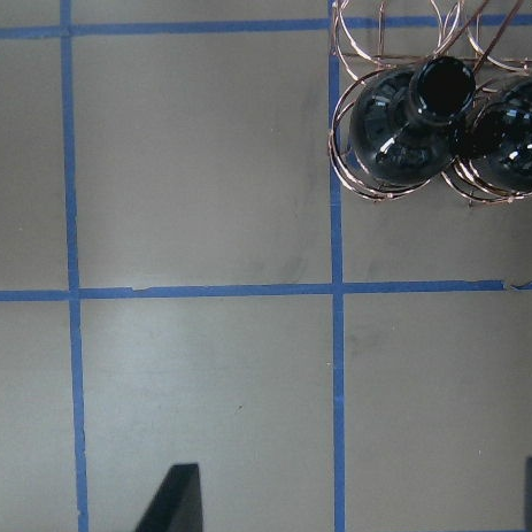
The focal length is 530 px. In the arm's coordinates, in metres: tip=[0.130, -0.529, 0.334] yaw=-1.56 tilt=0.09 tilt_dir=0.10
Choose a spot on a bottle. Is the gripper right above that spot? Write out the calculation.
Bottle: at (428, 115)
Spot straight below the gripper: (337, 337)
Error right in the picture ≈ 0.038 m
Error up in the picture ≈ 0.130 m
Picture right, in the arm's axes = (cos(yaw), sin(yaw)) = (cos(-1.56), sin(-1.56)) = (0.011, -1.000)
Picture up, in the arm's axes = (-sin(yaw), cos(yaw)) = (1.000, 0.011)
Move = error right × picture right + error up × picture up = 0.038 × (0.011, -1.000) + 0.130 × (1.000, 0.011) = (0.130, -0.037) m
New position = tip + move = (0.130, -0.529) + (0.130, -0.037) = (0.260, -0.566) m
Length of the move = √(0.130² + (-0.037)²) = 0.135 m
Lined up (within 0.02 m)? 0.135 ≥ 0.02, so no
